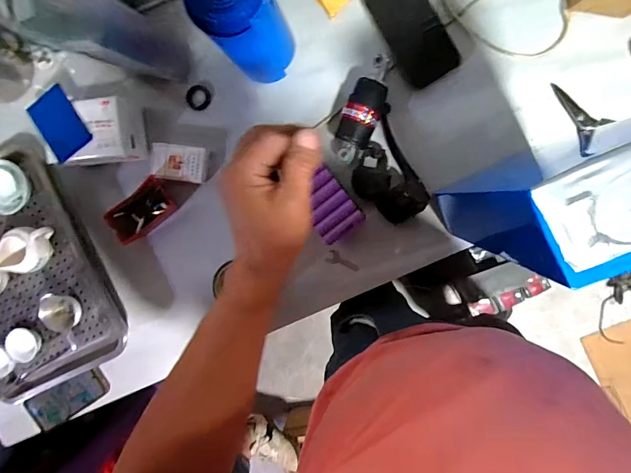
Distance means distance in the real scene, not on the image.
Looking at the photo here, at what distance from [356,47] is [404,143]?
0.545 ft

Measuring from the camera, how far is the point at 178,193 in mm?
624

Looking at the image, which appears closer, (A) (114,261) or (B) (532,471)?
(B) (532,471)

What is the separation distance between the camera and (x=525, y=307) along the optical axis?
131.3cm

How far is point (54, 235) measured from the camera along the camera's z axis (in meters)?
0.634

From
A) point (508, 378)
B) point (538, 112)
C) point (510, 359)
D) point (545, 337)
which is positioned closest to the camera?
point (508, 378)

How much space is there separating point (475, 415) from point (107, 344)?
63.1 cm

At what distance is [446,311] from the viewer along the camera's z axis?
1.327m

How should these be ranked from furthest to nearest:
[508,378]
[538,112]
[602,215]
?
[538,112] > [508,378] > [602,215]

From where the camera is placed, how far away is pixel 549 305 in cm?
128.6

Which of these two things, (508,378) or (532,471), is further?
(508,378)

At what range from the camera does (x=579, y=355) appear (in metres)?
1.251

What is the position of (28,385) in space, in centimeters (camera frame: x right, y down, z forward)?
(-51.4, 26.6, 68.1)

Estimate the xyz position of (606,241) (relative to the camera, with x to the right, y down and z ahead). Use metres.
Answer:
(0.172, 0.003, 0.225)

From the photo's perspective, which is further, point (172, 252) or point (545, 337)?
point (545, 337)

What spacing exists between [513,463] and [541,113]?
0.485m

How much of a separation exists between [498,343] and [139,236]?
556 millimetres

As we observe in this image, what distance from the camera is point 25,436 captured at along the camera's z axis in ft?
2.292

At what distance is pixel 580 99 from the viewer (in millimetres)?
539

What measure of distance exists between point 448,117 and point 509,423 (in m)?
0.443

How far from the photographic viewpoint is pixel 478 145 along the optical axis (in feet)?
1.865

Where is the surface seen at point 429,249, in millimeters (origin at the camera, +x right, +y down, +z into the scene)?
(175, 20, 585)

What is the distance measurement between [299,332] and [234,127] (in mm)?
930
